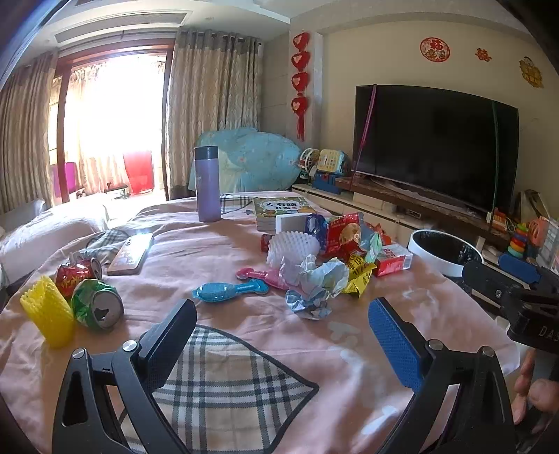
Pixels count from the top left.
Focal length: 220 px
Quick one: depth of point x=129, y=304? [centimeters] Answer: Approx. 27.2 cm.
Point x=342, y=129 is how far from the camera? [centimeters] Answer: Approx. 172.9 cm.
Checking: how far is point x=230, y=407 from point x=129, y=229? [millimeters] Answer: Approx. 560 mm.
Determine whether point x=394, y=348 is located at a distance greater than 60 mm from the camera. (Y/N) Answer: Y.
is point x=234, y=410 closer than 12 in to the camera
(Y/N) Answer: Y.
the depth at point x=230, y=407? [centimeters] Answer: Approx. 16.4 cm.
